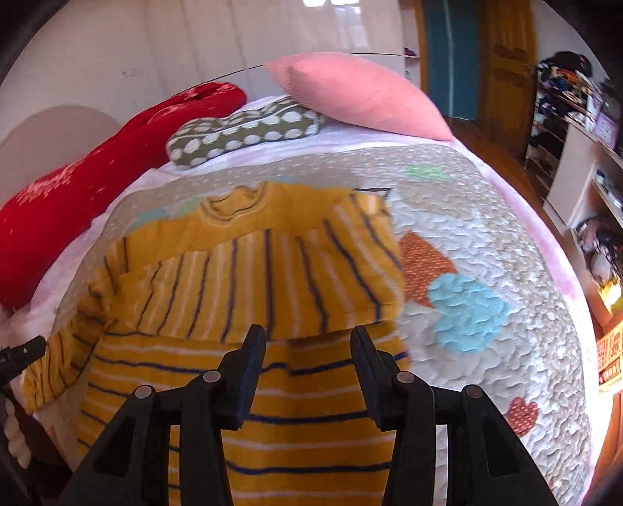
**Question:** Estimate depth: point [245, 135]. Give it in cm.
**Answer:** 51.2 centimetres.

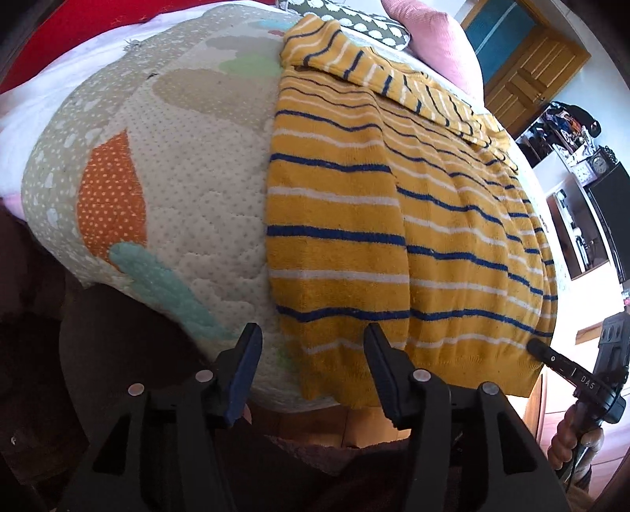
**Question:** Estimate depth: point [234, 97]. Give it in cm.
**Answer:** 14.2 centimetres.

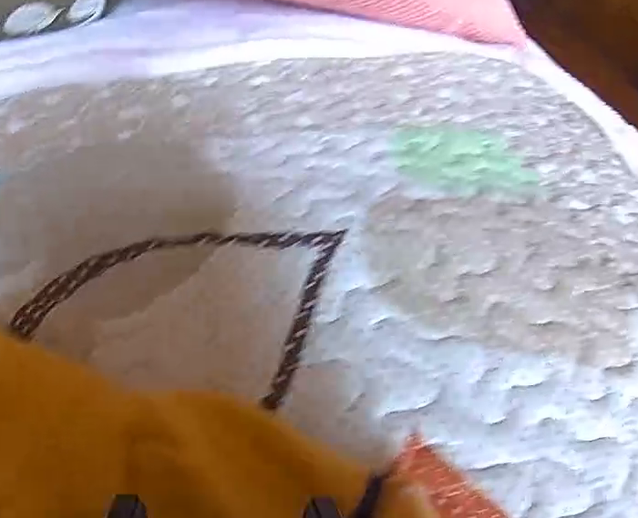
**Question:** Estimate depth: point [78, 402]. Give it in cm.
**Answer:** 14.2 centimetres.

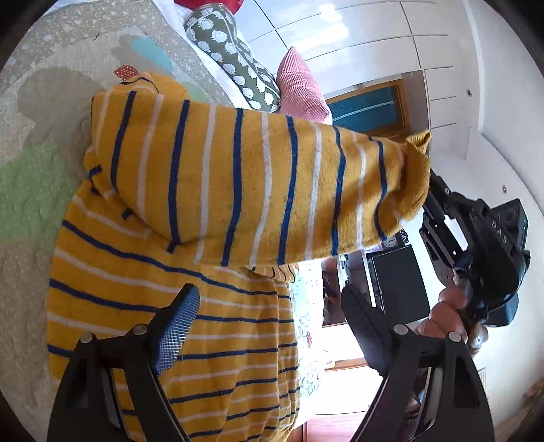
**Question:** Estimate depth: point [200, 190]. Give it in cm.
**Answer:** 13.8 centimetres.

